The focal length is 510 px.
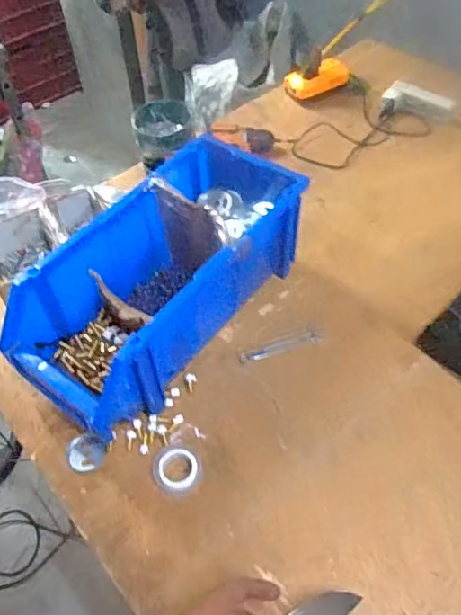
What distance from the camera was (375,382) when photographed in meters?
0.741

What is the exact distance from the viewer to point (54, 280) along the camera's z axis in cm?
68.9

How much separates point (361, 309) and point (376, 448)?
232 mm

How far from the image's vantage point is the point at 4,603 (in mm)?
1307

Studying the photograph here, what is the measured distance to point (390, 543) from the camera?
60.8 cm

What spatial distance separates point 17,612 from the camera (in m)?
1.300

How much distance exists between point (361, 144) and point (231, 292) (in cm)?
52.3

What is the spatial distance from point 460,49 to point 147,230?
2.980 ft

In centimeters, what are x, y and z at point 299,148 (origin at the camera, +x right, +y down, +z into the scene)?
(14.1, -32.4, 107.6)

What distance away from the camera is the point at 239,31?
153.5 cm

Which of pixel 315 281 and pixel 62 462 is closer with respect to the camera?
pixel 62 462

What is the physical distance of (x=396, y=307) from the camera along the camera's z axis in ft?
2.708

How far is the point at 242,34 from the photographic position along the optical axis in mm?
1546

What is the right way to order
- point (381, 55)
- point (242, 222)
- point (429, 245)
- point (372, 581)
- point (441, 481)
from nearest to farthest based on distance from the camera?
point (372, 581) < point (441, 481) < point (242, 222) < point (429, 245) < point (381, 55)

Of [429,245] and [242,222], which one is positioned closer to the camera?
[242,222]

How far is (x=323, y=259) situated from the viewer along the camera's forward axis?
879mm

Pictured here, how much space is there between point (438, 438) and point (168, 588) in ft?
1.284

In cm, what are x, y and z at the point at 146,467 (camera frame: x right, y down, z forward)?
(-11.1, 21.3, 66.6)

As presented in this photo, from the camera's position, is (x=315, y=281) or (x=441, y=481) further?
(x=315, y=281)

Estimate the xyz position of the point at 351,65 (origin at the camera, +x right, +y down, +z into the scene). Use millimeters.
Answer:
(305, -610, 1338)

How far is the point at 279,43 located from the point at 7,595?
165.9 centimetres

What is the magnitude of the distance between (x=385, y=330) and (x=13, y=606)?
1223 millimetres

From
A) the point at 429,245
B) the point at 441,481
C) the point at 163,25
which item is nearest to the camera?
the point at 441,481
